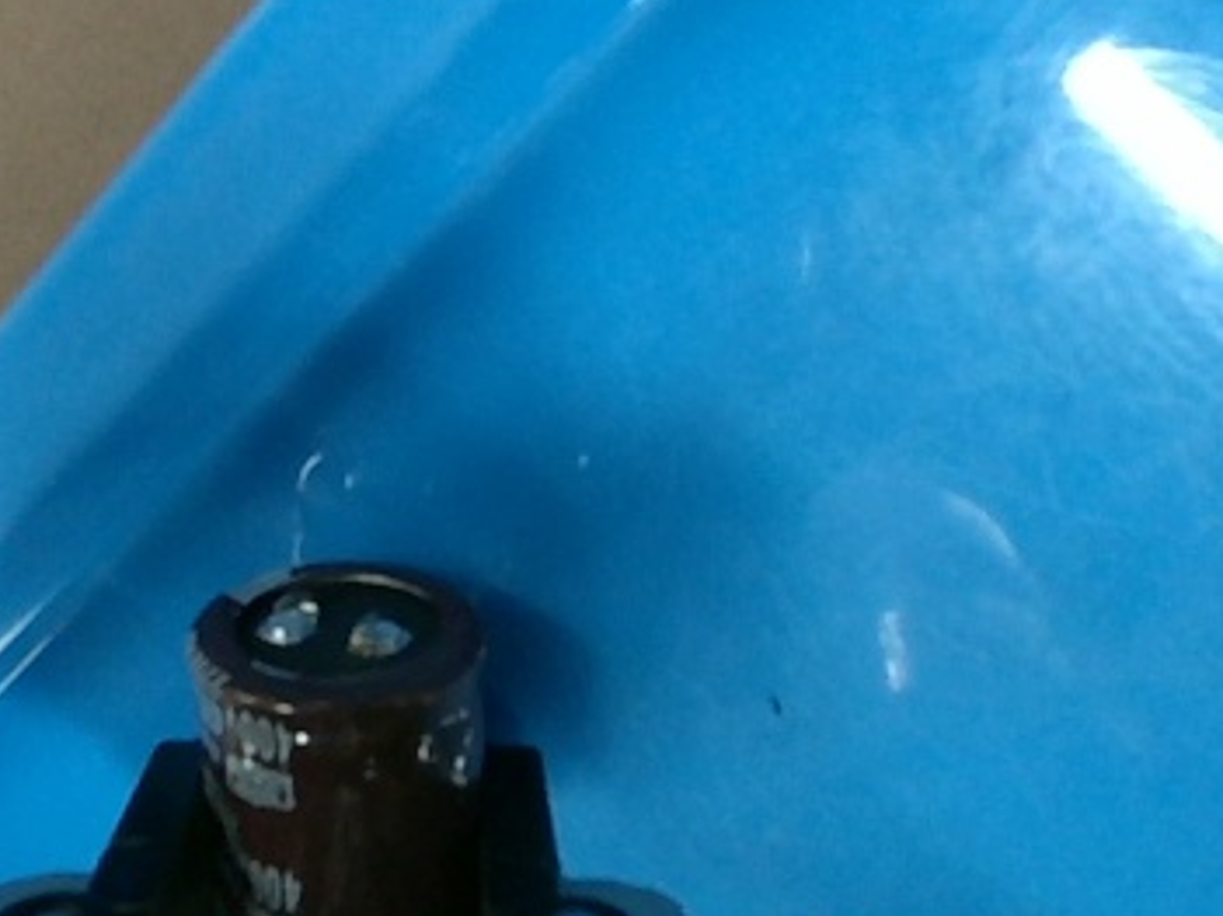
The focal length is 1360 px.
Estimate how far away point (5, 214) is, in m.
0.15
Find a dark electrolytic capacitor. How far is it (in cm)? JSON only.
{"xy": [336, 673], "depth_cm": 13.1}
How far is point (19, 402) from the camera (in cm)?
11.8
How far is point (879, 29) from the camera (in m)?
0.12
